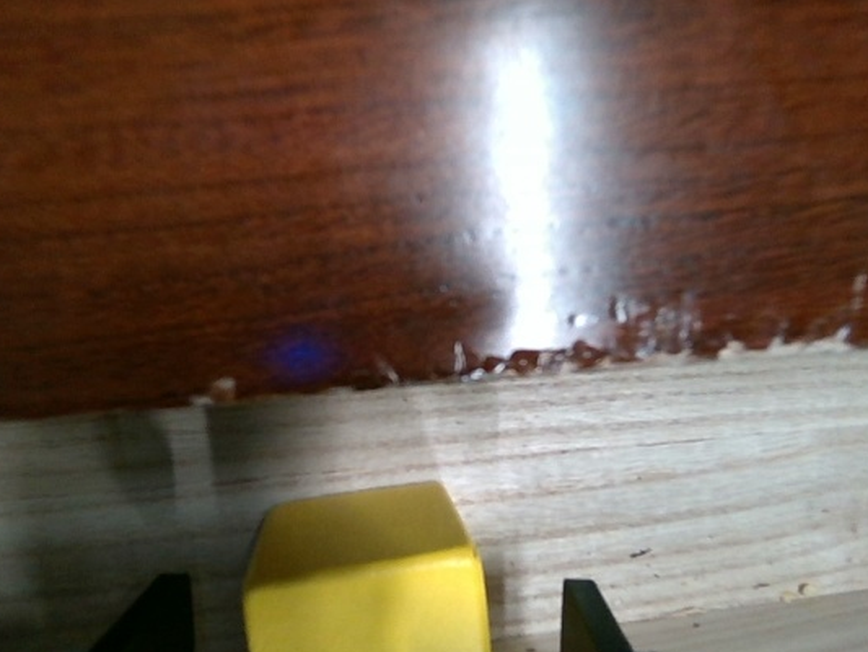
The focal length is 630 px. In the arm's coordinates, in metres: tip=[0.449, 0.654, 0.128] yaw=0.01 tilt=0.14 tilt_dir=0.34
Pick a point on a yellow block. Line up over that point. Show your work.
Yellow block: pixel (363, 594)
Spot straight below the gripper: (382, 593)
Gap right in the picture ≈ -0.006 m
Gap up in the picture ≈ 0.016 m
Picture right, in the arm's axes = (cos(yaw), sin(yaw)) = (cos(0.01), sin(0.01)) = (1.000, 0.010)
Picture up, in the arm's axes = (-sin(yaw), cos(yaw)) = (-0.010, 1.000)
Move = gap right × picture right + gap up × picture up = -0.006 × (1.000, 0.010) + 0.016 × (-0.010, 1.000) = (-0.006, 0.016) m
Target = tip + move = (0.449, 0.654) + (-0.006, 0.016) = (0.443, 0.670) m
Length of the move = √((-0.006)² + 0.016²) = 0.017 m
Lined up before moving (within 0.02 m)? 0.017 < 0.02, so yes
